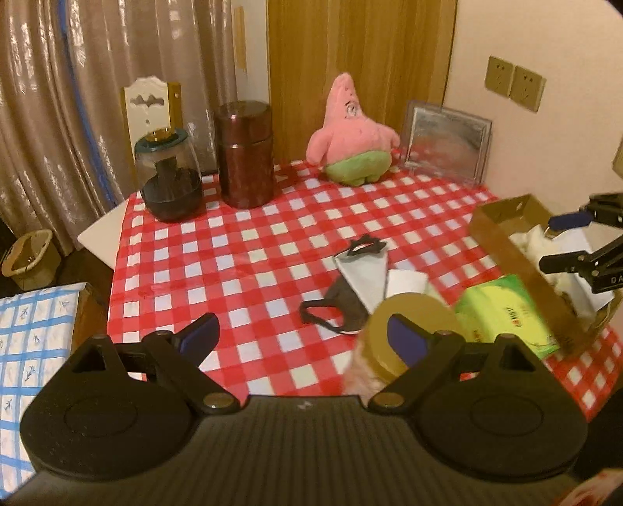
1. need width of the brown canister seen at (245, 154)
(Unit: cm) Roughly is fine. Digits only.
10
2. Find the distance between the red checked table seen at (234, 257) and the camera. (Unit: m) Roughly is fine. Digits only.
0.46
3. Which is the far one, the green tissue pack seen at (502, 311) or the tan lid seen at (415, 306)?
green tissue pack
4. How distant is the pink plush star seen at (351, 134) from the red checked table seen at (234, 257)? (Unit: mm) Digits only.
322
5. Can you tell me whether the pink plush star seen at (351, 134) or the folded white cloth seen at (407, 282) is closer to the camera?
folded white cloth
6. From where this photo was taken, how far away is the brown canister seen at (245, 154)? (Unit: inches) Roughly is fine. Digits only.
19
